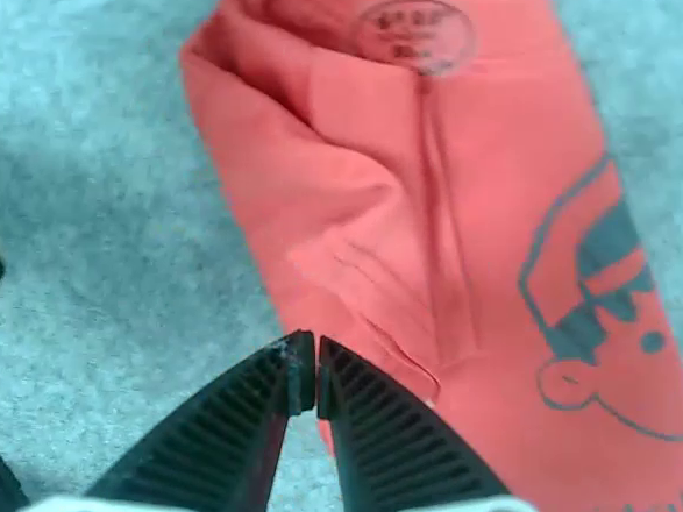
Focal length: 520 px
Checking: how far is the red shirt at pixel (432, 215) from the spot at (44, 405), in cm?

18

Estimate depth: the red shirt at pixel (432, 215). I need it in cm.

18

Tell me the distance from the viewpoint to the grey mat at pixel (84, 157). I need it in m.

0.18

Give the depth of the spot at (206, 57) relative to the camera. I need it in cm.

16

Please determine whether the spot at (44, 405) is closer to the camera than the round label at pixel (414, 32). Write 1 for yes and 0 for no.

0

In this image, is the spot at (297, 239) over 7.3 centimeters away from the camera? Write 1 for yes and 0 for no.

1

